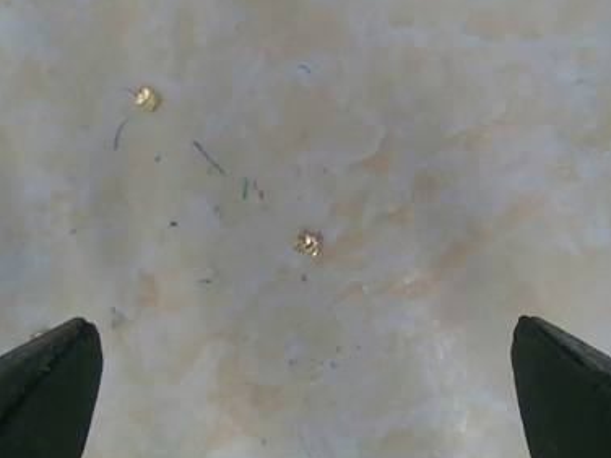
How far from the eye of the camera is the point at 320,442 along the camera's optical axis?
0.338m

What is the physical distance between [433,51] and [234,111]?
10.2cm

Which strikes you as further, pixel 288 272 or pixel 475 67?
pixel 288 272

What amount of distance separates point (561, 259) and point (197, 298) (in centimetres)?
17.8

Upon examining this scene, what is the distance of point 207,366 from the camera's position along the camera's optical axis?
0.359m

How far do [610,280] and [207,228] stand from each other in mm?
191

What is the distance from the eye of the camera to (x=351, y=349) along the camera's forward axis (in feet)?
1.088

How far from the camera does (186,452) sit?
364 millimetres

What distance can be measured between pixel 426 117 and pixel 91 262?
19.5cm

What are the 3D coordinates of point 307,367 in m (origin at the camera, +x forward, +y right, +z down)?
(0.340, 0.001, 0.067)

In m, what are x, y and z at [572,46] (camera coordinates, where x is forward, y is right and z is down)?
(0.296, 0.114, -0.078)

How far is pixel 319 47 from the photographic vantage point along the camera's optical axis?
33.6 cm

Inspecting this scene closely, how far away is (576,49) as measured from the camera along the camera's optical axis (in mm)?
295

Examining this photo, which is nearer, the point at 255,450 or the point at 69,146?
the point at 255,450

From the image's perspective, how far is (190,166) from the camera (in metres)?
0.362

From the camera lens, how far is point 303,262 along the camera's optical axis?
34.0cm

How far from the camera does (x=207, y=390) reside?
0.359m

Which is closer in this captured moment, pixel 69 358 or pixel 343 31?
pixel 69 358

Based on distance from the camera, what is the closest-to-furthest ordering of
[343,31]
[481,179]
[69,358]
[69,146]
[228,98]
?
[69,358] < [481,179] < [343,31] < [228,98] < [69,146]

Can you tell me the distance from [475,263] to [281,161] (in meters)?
0.105

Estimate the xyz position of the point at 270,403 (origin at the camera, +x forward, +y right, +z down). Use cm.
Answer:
(34.7, -1.7, 8.6)

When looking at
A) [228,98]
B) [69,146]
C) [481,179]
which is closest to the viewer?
[481,179]

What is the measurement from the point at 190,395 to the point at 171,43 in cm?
18.2
